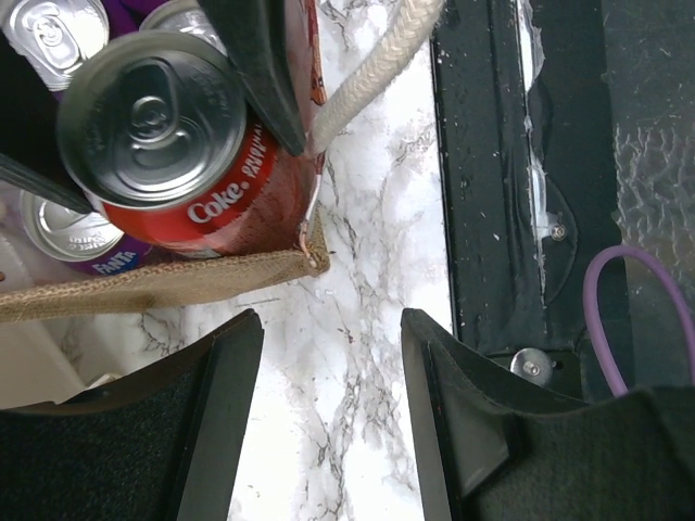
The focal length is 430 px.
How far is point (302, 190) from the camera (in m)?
0.16
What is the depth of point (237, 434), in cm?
11.7
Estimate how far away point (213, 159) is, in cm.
11.7
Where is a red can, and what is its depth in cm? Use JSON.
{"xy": [167, 151], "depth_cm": 11.7}
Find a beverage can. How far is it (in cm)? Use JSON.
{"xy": [57, 33], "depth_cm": 18.9}
